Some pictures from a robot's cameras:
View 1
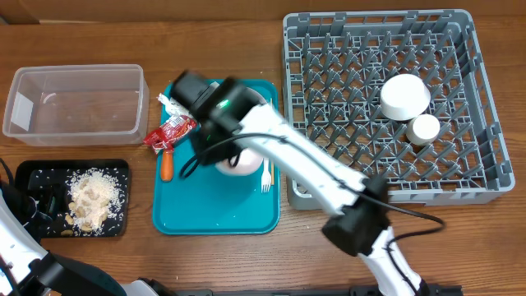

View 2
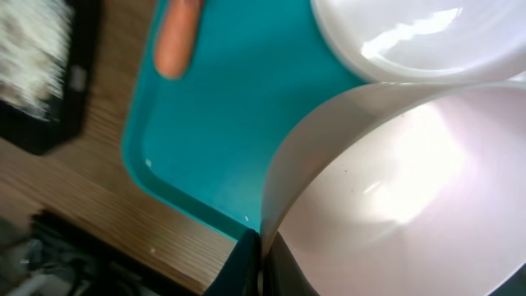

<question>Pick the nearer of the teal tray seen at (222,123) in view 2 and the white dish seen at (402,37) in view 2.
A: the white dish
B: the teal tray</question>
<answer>A</answer>
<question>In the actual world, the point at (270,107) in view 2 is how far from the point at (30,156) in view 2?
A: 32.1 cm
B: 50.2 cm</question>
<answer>A</answer>
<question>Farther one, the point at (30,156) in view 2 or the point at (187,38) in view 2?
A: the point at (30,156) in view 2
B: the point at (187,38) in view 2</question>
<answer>A</answer>
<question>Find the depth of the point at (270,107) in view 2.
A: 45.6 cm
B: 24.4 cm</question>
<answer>B</answer>
